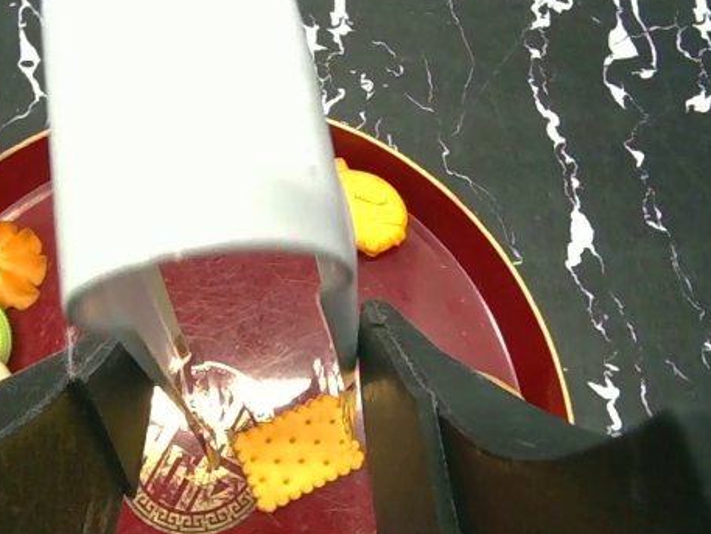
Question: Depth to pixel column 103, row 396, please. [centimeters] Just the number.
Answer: 9.9

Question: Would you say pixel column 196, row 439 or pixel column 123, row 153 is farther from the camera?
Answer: pixel column 196, row 439

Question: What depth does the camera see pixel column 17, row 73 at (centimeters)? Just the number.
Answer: 32.0

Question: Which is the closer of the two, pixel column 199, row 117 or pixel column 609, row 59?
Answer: pixel column 199, row 117

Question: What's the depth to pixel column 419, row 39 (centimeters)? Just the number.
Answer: 34.5

